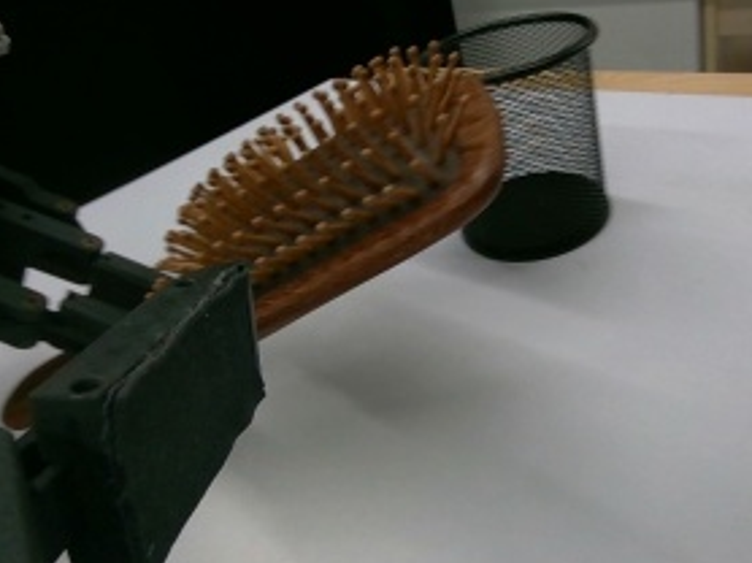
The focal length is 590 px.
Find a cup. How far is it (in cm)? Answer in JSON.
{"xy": [534, 139], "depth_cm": 26.0}
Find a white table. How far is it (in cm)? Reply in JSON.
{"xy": [726, 331], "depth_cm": 22.5}
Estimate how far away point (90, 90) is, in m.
1.228
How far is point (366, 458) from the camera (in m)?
0.214
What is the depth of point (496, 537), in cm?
17.8
